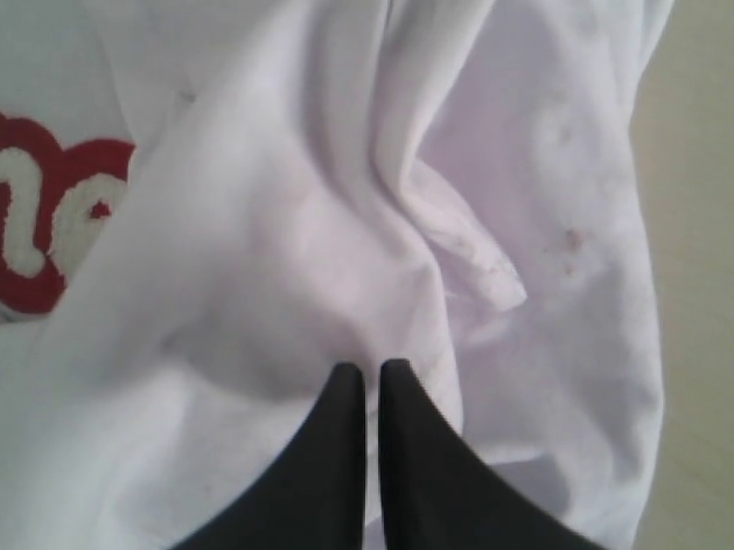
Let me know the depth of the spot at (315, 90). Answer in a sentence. From where the picture was taken, the spot at (315, 90) is about 141 mm away.
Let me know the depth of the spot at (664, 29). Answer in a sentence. From where the picture was taken, the spot at (664, 29) is about 144 mm away.
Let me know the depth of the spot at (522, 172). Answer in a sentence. From where the picture was taken, the spot at (522, 172) is about 147 mm away.
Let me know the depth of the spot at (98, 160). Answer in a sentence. From where the picture was taken, the spot at (98, 160) is about 190 mm away.
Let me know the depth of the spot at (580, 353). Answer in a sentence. From where the picture was taken, the spot at (580, 353) is about 157 mm away.
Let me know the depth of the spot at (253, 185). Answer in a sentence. From where the picture was taken, the spot at (253, 185) is about 143 mm away.
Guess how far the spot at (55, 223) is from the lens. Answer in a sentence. From the viewpoint of this photo, the spot at (55, 223) is 197 mm away.
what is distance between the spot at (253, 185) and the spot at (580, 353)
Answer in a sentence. distance from the spot at (253, 185) to the spot at (580, 353) is roughly 97 mm
